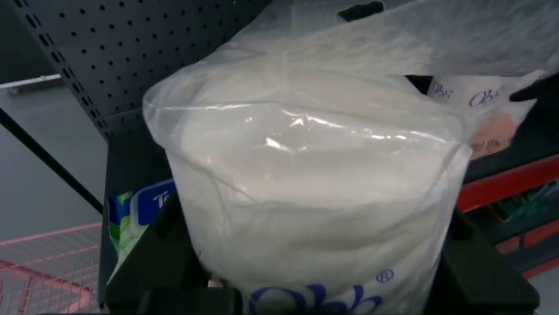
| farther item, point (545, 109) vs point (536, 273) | point (536, 273) |
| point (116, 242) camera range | 14 inches |
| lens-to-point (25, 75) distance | 82 inches |
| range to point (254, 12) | 18 inches |
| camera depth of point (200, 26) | 18 inches |
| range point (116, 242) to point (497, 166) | 21 inches |
